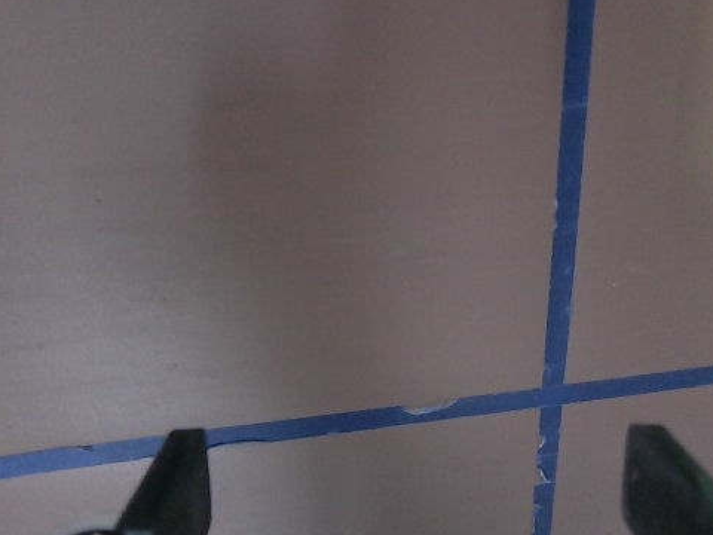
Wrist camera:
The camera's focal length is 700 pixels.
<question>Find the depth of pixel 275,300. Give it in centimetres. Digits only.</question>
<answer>25.6</answer>
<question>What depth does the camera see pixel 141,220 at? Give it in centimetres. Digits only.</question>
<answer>23.8</answer>
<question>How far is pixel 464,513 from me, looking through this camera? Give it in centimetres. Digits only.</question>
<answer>30.8</answer>
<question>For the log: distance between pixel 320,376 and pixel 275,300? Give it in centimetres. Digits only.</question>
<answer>3.7</answer>
